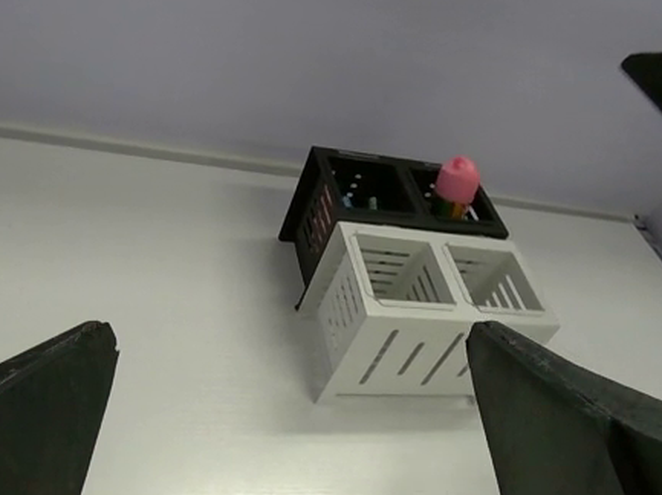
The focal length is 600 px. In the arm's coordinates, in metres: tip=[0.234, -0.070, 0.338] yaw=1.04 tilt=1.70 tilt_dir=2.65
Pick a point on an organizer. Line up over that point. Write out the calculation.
Organizer: pixel (367, 312)
Where the gripper would land: below the image
Gap right in the image ≈ 0.111 m
Gap up in the image ≈ 0.210 m
Image right, in the arm's axes = (cos(yaw), sin(yaw)) = (cos(1.04), sin(1.04)) = (0.506, 0.862)
Image up, in the arm's axes = (-sin(yaw), cos(yaw)) = (-0.862, 0.506)
Move = gap right × image right + gap up × image up = 0.111 × (0.506, 0.862) + 0.210 × (-0.862, 0.506) = (-0.125, 0.202) m
Target = tip + move = (0.234, -0.070) + (-0.125, 0.202) = (0.109, 0.132) m
Length of the move = √((-0.125)² + 0.202²) = 0.238 m
Lined up before moving (within 0.02 m)? 0.238 ≥ 0.02, so no
